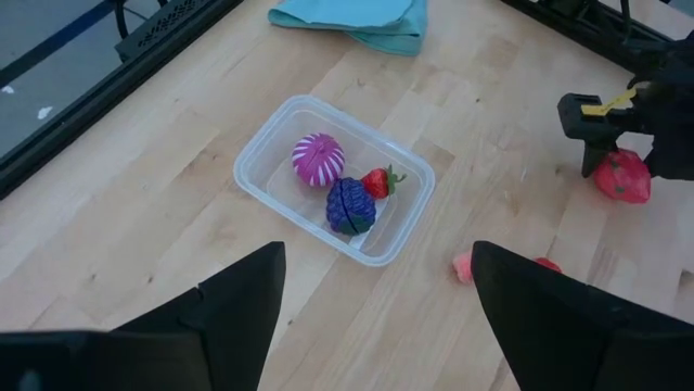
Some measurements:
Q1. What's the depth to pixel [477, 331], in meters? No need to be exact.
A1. 0.35

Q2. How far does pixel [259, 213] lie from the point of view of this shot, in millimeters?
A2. 366

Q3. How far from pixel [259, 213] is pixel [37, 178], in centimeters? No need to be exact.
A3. 23

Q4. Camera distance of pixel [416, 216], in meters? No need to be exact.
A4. 0.33

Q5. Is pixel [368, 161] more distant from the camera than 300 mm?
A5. yes

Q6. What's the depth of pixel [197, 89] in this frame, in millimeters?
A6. 411

